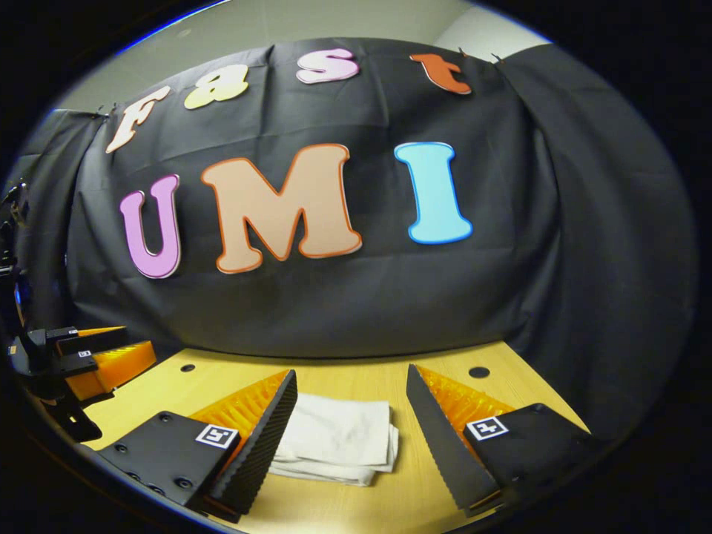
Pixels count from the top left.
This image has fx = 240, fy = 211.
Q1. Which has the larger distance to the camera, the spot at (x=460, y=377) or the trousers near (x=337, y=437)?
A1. My answer is the spot at (x=460, y=377).

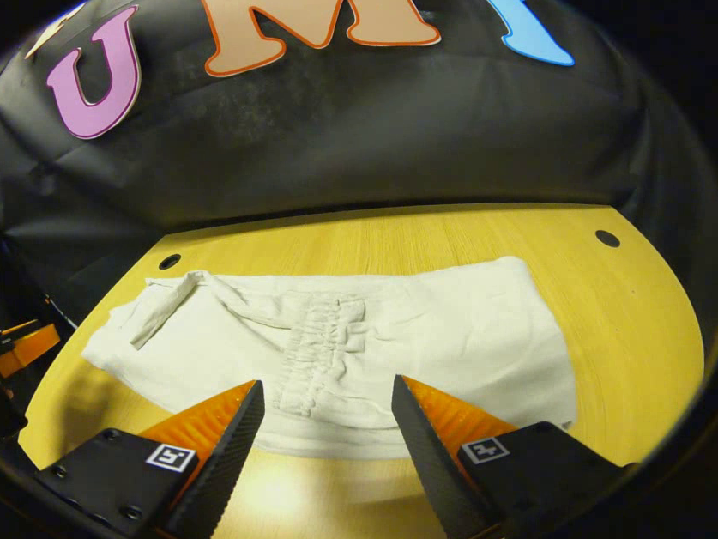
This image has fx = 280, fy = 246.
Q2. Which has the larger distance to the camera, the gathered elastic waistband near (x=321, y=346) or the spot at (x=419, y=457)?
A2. My answer is the gathered elastic waistband near (x=321, y=346).

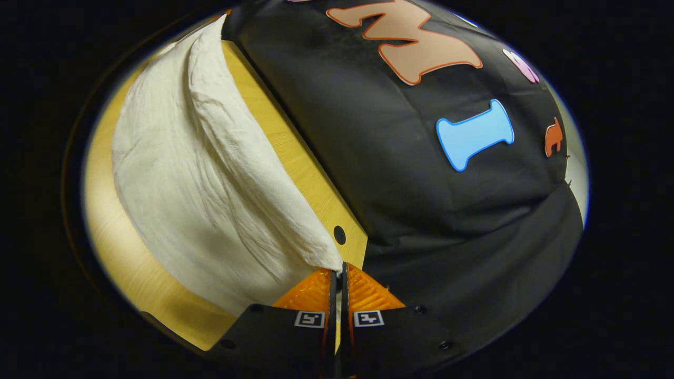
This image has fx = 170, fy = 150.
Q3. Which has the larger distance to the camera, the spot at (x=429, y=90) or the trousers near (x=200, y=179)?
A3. My answer is the spot at (x=429, y=90).

